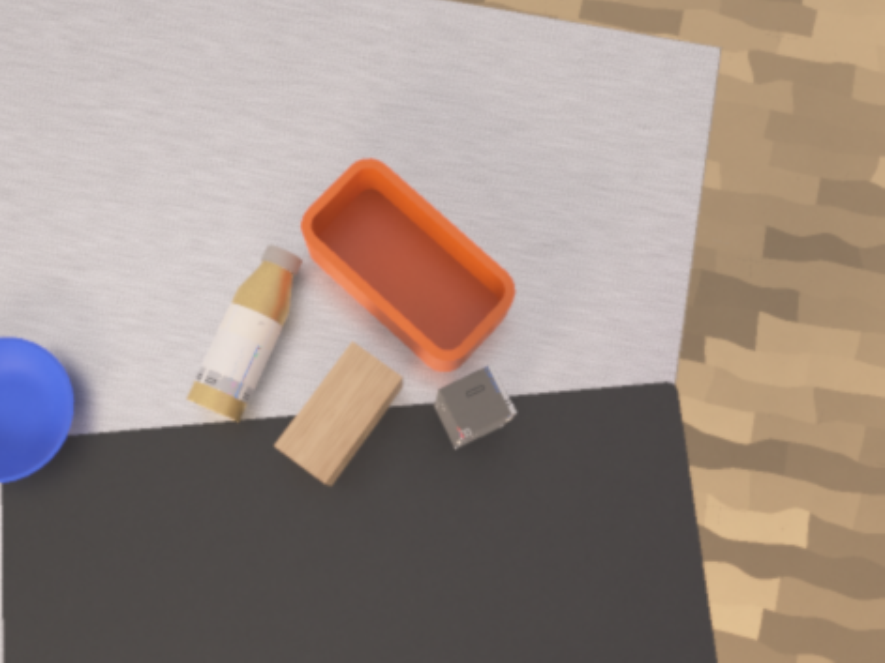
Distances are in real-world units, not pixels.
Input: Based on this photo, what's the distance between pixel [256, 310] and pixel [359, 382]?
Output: Approximately 98 mm.
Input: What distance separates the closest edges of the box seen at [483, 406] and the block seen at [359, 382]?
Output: Approximately 28 mm.
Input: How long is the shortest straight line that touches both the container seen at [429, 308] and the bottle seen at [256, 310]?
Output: Approximately 9 mm.
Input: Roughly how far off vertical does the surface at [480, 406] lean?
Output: Approximately 90°.
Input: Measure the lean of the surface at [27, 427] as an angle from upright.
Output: Approximately 90°.
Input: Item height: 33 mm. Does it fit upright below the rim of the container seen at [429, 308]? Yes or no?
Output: Yes.
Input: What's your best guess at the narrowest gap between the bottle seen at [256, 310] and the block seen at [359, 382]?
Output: Approximately 38 mm.
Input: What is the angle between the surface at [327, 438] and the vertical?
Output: Approximately 90°.
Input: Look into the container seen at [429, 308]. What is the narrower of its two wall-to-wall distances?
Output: Approximately 69 mm.
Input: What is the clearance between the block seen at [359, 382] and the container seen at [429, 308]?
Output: Approximately 26 mm.
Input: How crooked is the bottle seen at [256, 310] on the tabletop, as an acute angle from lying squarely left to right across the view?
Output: Approximately 68°.
